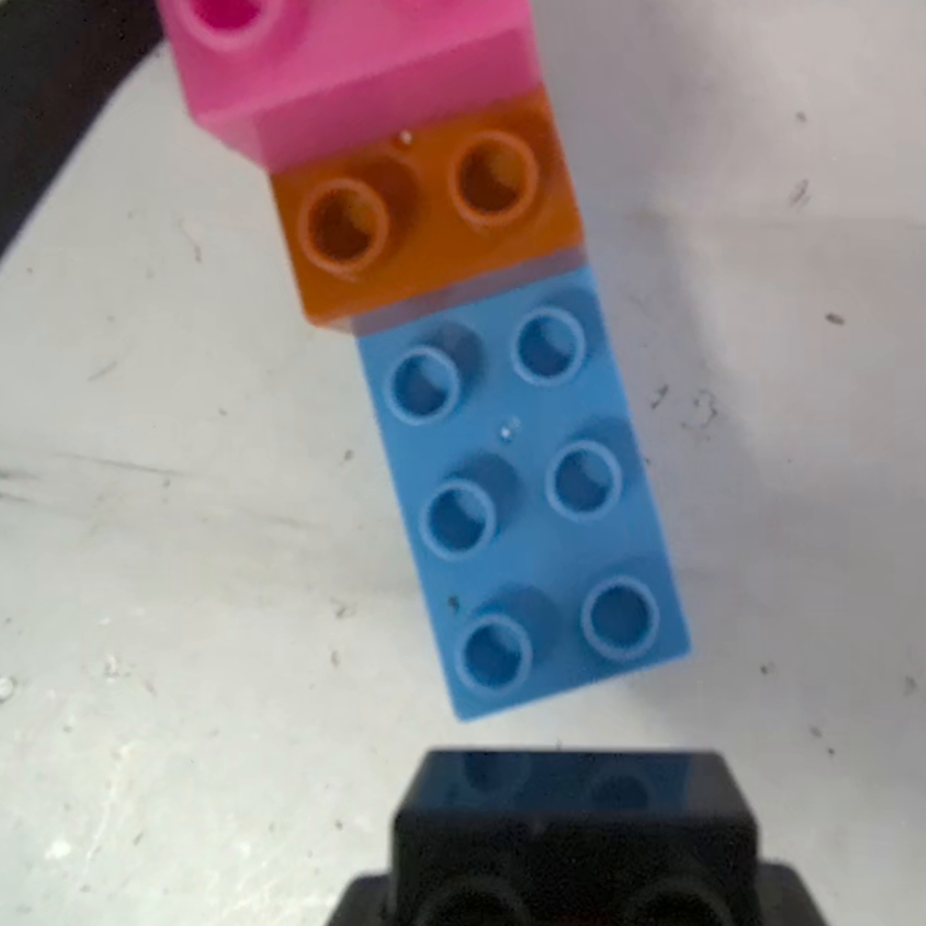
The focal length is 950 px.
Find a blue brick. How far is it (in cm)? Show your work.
Pixel: (498, 388)
Endpoints: (404, 526), (641, 461)
Apparent size = √((641 − 404)² + (526 − 461)²) = 246 px
Physical size ≈ 3.0 cm
Depth = focal length × physical size / apparent size = 950 × 3.0 / 246 = 11.6 cm
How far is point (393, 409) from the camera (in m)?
0.12
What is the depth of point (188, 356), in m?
0.14
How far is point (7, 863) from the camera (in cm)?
14.3
